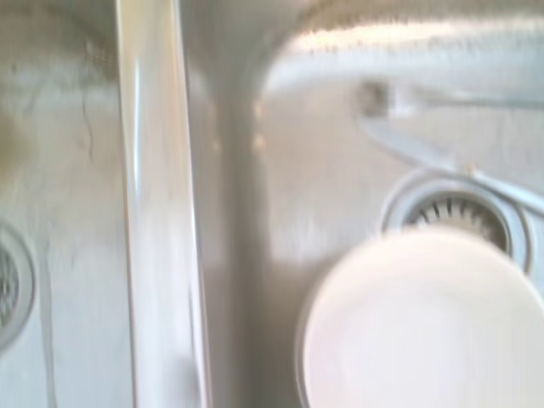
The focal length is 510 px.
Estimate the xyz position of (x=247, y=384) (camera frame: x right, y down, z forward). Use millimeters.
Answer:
(-23, 133, 383)

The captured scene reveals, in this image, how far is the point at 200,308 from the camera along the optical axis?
0.690ft

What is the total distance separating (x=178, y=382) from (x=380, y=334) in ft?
0.547

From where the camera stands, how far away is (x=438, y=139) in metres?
0.418

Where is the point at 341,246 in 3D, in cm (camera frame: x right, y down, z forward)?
(5.0, 3.1, 40.6)

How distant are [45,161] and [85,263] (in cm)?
8.7

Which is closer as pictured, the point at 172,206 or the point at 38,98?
the point at 172,206

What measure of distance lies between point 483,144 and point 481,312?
6.17 inches

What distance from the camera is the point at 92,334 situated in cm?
39.2

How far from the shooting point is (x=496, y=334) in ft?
1.050

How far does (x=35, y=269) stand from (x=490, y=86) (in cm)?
39.2

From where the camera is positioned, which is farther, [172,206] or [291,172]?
[291,172]

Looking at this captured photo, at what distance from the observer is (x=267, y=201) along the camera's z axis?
0.407 m

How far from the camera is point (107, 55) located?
415mm

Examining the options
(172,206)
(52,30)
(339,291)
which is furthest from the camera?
(52,30)

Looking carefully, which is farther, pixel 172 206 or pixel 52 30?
pixel 52 30

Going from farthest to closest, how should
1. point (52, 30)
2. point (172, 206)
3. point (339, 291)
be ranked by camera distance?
point (52, 30), point (339, 291), point (172, 206)

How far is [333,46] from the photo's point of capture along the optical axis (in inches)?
16.66

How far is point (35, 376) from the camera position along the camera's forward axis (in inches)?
15.25

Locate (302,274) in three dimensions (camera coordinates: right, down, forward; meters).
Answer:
(0.018, 0.054, 0.402)

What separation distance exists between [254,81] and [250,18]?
0.164 ft

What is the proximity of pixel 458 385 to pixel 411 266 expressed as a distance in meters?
0.082

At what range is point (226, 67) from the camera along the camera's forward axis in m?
0.404
